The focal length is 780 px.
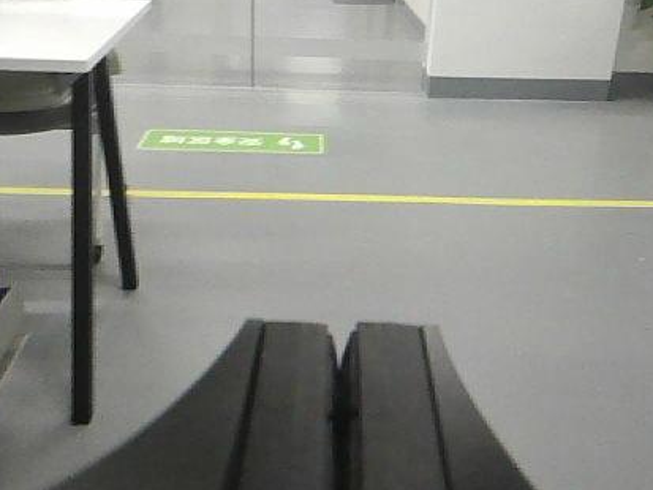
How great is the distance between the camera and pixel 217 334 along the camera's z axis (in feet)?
6.263

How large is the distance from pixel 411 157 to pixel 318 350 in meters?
3.083

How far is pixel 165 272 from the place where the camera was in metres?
2.199

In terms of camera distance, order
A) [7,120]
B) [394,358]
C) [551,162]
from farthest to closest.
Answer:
[551,162] → [7,120] → [394,358]

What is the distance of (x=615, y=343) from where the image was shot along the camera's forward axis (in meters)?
1.928

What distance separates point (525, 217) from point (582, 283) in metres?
0.491

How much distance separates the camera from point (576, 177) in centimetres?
298.4

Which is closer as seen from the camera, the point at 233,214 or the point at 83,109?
the point at 83,109

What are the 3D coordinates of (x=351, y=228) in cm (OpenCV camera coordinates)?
(8.1, -5.4, 251.9)

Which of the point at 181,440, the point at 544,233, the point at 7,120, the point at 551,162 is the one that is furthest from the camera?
the point at 551,162

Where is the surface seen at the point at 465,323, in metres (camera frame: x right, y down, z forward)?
(0.352, 0.198, 1.992)

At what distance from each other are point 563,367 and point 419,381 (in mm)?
1824

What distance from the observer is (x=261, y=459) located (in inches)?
3.42

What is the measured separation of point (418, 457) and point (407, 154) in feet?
10.326

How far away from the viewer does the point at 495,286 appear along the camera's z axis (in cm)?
217.1

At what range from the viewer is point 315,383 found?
101 millimetres

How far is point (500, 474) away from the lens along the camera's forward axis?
0.278 feet

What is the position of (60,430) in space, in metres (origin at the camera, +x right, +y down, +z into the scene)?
(-0.524, 0.366, 1.563)

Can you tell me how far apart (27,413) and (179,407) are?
1667mm

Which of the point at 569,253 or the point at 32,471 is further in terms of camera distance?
the point at 569,253

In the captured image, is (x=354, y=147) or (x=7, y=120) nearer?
(x=7, y=120)

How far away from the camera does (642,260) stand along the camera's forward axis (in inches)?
93.07

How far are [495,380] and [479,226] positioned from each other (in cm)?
88.3
